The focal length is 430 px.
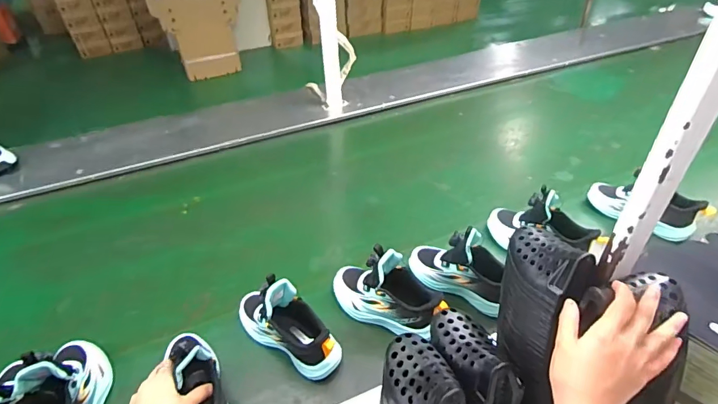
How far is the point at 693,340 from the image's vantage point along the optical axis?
0.551m

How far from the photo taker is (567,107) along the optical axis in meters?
1.257

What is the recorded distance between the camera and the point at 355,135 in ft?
3.852

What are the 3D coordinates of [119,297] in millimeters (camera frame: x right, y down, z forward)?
(-427, 170, 762)

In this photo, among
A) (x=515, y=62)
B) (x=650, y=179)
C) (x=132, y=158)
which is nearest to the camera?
(x=650, y=179)

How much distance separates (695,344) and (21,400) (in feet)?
2.863

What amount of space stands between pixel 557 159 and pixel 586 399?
82.5cm

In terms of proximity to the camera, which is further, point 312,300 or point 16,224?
point 16,224

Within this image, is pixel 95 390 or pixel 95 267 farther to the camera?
pixel 95 267

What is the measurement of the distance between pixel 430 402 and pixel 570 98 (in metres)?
1.135

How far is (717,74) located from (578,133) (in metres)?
0.881

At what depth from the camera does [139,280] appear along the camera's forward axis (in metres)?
0.795

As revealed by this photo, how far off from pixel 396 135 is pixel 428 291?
1.901 ft

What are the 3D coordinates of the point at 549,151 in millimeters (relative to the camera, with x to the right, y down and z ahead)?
(509, -136, 1143)

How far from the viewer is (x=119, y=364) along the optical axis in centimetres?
67.1

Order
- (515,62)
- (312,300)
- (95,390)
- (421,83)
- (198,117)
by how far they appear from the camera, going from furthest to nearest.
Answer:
(515,62), (421,83), (198,117), (312,300), (95,390)

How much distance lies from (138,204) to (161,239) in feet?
0.422

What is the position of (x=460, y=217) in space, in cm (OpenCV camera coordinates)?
(21.7, 3.3, 91.4)

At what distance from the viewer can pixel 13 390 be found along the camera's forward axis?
1.756 ft

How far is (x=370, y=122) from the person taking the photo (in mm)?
1212

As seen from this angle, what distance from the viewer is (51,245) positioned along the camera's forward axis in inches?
32.83

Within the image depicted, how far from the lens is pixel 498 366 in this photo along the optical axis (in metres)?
0.466

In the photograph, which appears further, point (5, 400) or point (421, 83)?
point (421, 83)
